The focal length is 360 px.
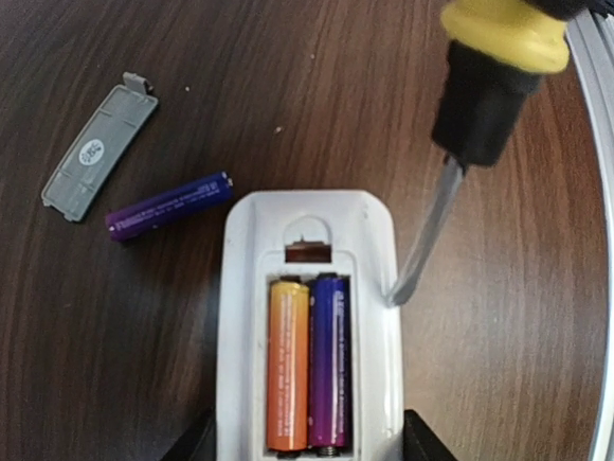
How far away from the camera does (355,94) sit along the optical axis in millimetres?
134

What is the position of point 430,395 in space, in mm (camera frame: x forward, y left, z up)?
(104, -41, -54)

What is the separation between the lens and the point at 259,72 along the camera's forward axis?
13.4 cm

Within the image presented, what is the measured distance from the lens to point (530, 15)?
3.3cm

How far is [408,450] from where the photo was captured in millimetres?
71

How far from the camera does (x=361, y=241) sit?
9.6 centimetres

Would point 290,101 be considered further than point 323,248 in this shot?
Yes

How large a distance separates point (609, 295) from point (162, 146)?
7.78 inches

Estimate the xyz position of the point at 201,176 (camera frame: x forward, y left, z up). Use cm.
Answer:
(12.0, 3.7, 1.9)

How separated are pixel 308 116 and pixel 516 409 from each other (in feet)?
0.44

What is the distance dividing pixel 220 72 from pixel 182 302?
0.298ft

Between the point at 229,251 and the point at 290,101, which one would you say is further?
the point at 290,101

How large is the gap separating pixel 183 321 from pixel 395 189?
8.4 centimetres

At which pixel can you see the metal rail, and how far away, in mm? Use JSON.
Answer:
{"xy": [609, 191], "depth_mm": 133}

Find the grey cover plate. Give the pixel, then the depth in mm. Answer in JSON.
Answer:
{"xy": [98, 159], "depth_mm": 117}

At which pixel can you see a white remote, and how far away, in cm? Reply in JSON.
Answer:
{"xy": [245, 298], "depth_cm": 9.2}

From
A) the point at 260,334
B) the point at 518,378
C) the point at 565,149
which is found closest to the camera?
the point at 260,334

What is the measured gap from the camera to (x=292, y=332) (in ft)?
0.28

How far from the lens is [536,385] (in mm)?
106

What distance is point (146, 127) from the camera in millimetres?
124

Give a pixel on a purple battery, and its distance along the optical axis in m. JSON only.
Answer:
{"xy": [328, 361], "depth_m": 0.084}

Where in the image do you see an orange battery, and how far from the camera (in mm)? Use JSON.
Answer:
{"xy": [288, 366], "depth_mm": 83}
